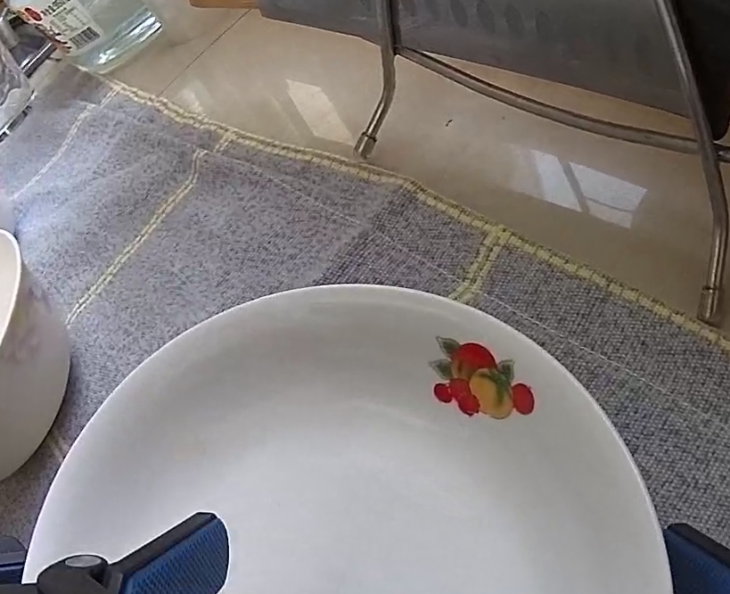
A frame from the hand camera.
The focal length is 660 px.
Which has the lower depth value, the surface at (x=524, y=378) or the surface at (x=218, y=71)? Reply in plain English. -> For the surface at (x=524, y=378) versus the surface at (x=218, y=71), closer to the camera is the surface at (x=524, y=378).
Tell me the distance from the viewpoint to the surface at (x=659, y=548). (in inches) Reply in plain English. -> Looking through the camera, the surface at (x=659, y=548) is about 4.3 inches away.
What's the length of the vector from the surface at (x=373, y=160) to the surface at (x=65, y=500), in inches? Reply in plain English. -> The estimated distance from the surface at (x=65, y=500) to the surface at (x=373, y=160) is 6.4 inches.
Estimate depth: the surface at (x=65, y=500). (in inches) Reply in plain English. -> In camera coordinates, the surface at (x=65, y=500) has a depth of 7.3 inches.
